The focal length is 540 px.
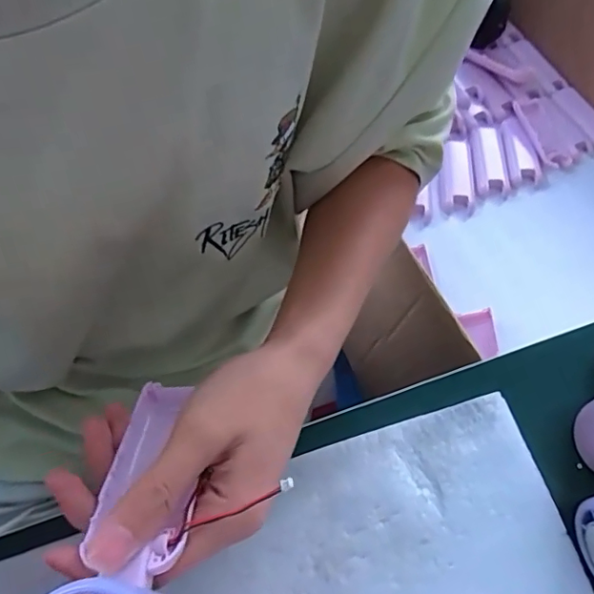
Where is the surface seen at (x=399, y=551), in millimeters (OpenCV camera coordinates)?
(58, 145, 291)

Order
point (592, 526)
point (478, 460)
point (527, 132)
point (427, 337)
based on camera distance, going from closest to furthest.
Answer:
point (592, 526) < point (478, 460) < point (427, 337) < point (527, 132)

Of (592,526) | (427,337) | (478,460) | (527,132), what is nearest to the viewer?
(592,526)

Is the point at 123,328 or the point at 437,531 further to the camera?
the point at 123,328

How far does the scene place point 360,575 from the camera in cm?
28.6

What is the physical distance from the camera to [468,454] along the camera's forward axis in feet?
1.038

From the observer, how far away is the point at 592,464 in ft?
1.013

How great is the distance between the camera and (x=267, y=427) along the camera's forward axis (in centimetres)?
24.0

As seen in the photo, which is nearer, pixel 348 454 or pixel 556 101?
pixel 348 454

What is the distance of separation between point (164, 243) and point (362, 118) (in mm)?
123

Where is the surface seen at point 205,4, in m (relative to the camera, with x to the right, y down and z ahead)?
(-0.032, -0.103, 0.201)

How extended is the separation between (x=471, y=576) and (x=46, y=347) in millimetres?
281

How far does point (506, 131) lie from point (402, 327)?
0.371 metres

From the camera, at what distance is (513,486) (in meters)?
0.306

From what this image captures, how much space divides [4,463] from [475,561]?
0.360 m

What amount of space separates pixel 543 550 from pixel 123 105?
310 millimetres

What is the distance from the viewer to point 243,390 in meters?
0.242

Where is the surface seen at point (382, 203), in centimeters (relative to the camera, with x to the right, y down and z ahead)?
(5.7, -6.0, 35.4)

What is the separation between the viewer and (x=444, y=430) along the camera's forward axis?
1.073 feet

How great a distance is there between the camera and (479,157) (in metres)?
0.717

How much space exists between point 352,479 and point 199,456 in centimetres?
12.3

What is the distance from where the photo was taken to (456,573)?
0.285 m
